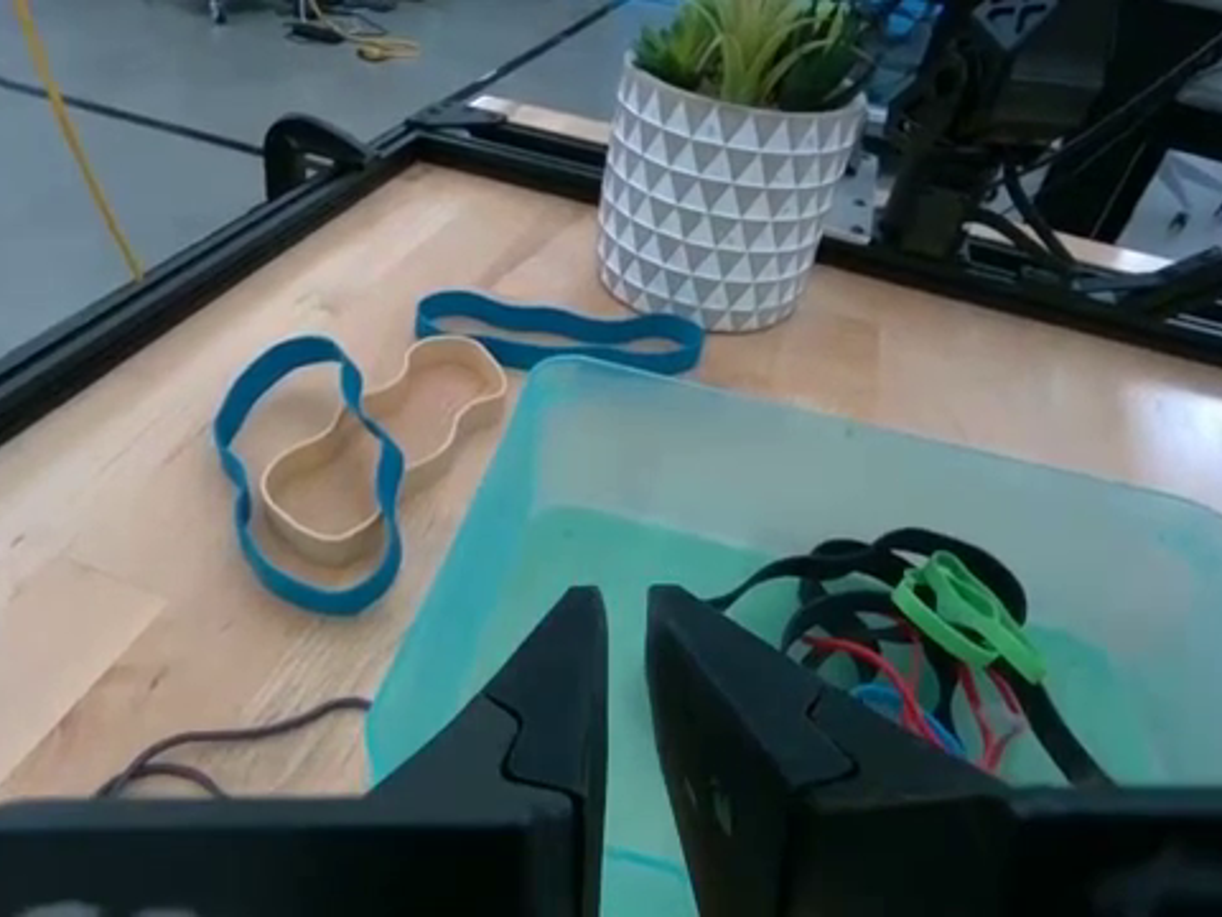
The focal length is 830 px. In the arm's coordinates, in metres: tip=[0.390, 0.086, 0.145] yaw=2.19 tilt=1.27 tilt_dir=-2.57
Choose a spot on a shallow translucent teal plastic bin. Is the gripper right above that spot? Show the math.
Shallow translucent teal plastic bin: at (665, 482)
Spot straight below the gripper: below the image
Offset right in the image ~ 0.057 m
Offset up in the image ~ 0.192 m
Image right, in the arm's axes = (cos(yaw), sin(yaw)) = (cos(2.19), sin(2.19)) = (-0.580, 0.814)
Image up, in the arm's axes = (-sin(yaw), cos(yaw)) = (-0.814, -0.580)
Move = offset right * image right + offset up * image up = 0.057 * (-0.580, 0.814) + 0.192 * (-0.814, -0.580) = (-0.189, -0.065) m
Goal = tip + move = (0.390, 0.086) + (-0.189, -0.065) = (0.201, 0.021) m
Distance to move = sqrt((-0.189)**2 + (-0.065)**2) = 0.200 m
Lined up (within 0.02 m)? 0.200 >= 0.02, so no
